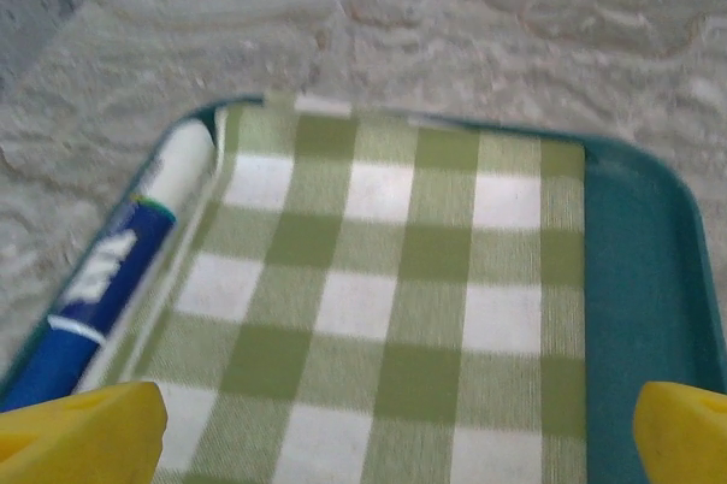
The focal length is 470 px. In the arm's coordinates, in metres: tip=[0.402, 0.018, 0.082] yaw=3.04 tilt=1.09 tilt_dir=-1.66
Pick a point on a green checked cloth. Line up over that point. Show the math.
Green checked cloth: pixel (385, 291)
Spot straight below the gripper: (402, 464)
Error right in the picture ≈ -0.005 m
Error up in the picture ≈ 0.056 m
Picture right, in the arm's axes = (cos(yaw), sin(yaw)) = (cos(3.04), sin(3.04)) = (-0.995, 0.101)
Picture up, in the arm's axes = (-sin(yaw), cos(yaw)) = (-0.101, -0.995)
Move = error right × picture right + error up × picture up = -0.005 × (-0.995, 0.101) + 0.056 × (-0.101, -0.995) = (-0.001, -0.056) m
Target = tip + move = (0.402, 0.018) + (-0.001, -0.056) = (0.401, -0.038) m
Distance to move = √((-0.001)² + (-0.056)²) = 0.056 m
Lined up before the move (within 0.02 m)? 0.056 ≥ 0.02, so no
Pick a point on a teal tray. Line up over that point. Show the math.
Teal tray: pixel (674, 266)
Spot straight below the gripper: (402, 464)
Error right in the picture ≈ 0.100 m
Error up in the picture ≈ 0.064 m
Picture right, in the arm's axes = (cos(yaw), sin(yaw)) = (cos(3.04), sin(3.04)) = (-0.995, 0.101)
Picture up, in the arm's axes = (-sin(yaw), cos(yaw)) = (-0.101, -0.995)
Move = error right × picture right + error up × picture up = 0.100 × (-0.995, 0.101) + 0.064 × (-0.101, -0.995) = (-0.106, -0.054) m
Target = tip + move = (0.402, 0.018) + (-0.106, -0.054) = (0.296, -0.036) m
Distance to move = √((-0.106)² + (-0.054)²) = 0.119 m
Lined up before the move (within 0.02 m)? 0.119 ≥ 0.02, so no
